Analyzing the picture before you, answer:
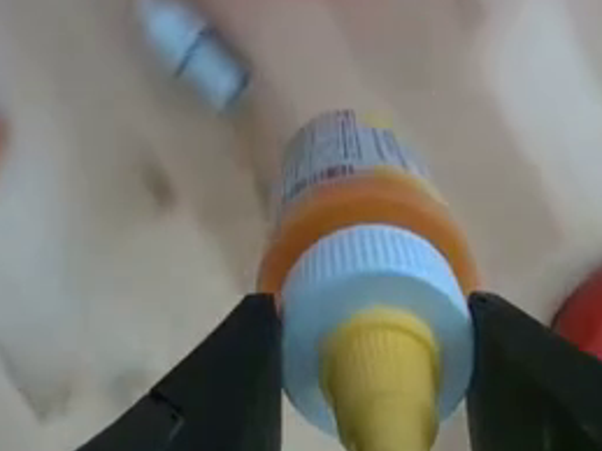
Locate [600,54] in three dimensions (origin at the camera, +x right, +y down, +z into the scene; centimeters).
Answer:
(13.1, -7.4, 32.5)

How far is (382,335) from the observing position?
0.095 metres

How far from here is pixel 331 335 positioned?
9.9 cm

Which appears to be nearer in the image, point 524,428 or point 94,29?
point 524,428

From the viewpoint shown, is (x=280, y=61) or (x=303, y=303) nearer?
(x=303, y=303)

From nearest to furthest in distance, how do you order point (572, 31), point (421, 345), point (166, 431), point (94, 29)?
point (166, 431) < point (421, 345) < point (94, 29) < point (572, 31)

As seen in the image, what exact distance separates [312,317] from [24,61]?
0.222 m

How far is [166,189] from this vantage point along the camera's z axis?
294 mm

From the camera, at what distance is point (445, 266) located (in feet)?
0.343

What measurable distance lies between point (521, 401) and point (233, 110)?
0.227m

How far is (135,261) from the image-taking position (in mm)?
294

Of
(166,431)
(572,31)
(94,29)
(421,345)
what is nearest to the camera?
(166,431)

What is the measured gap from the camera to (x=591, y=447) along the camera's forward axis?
6.9 cm

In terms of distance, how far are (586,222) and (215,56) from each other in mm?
176

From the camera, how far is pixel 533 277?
12.85 inches

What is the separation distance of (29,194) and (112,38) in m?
0.067

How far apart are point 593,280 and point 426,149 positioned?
3.75 inches

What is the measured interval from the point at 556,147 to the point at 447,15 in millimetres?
74

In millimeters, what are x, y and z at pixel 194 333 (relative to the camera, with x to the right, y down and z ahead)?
(-42, 42, 300)

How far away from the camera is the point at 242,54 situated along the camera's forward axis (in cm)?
29.7

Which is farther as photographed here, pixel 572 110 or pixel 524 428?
pixel 572 110

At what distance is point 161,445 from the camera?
0.065 metres

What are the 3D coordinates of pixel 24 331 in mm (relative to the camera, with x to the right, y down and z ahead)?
(-104, 40, 288)
